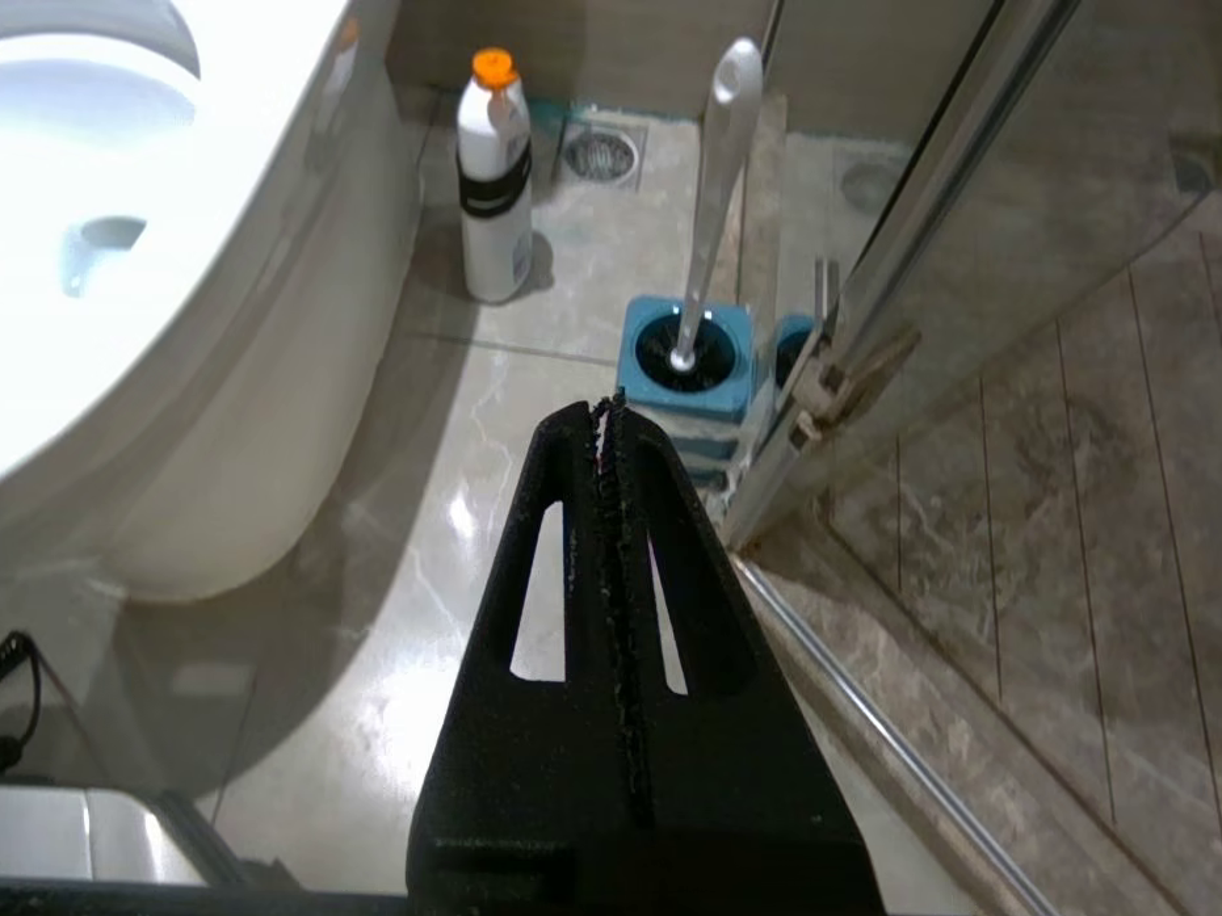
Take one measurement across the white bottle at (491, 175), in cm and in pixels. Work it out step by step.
Actual size ~ 6.4 cm
Edge pixels: (460, 175), (529, 175)
Apparent size = 529 - 460 = 69 px
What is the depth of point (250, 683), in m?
0.733
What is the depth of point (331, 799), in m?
0.694
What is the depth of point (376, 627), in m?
0.749
